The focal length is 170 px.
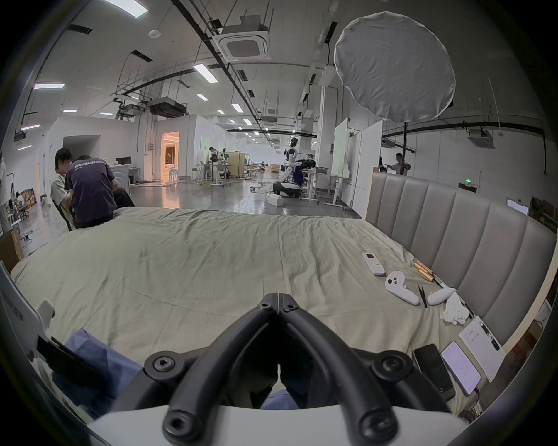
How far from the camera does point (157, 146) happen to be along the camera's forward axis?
549.7 cm

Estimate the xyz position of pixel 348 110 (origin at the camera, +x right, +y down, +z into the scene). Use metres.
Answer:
(2.480, -4.037, 4.744)

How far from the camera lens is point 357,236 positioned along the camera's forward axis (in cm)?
78.8

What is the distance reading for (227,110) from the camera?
6132 mm

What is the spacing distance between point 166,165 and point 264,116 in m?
4.84

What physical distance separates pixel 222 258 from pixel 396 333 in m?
0.54

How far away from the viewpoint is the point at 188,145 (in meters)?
5.70

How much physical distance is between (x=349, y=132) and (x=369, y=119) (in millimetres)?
2933

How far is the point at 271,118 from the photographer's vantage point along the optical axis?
6.38 meters

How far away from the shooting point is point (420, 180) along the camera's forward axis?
56.7 centimetres

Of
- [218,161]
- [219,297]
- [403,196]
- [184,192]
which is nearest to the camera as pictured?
[219,297]

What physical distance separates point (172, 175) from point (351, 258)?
22.689 ft

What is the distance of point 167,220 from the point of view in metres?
0.79

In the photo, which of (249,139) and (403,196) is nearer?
(403,196)

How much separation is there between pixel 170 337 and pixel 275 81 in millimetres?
7577

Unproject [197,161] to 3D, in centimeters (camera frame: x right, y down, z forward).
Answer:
(-336.4, -251.9, 604.4)

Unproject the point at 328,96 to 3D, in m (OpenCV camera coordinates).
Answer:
(1.758, -4.469, 4.628)

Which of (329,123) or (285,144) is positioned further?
(285,144)

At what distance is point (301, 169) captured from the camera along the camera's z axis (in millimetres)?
4268

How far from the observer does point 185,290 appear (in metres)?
0.36

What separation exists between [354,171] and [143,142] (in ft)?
25.37

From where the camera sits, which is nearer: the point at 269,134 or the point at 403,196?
the point at 403,196

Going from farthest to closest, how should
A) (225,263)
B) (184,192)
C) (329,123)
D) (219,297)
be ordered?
1. (329,123)
2. (184,192)
3. (225,263)
4. (219,297)
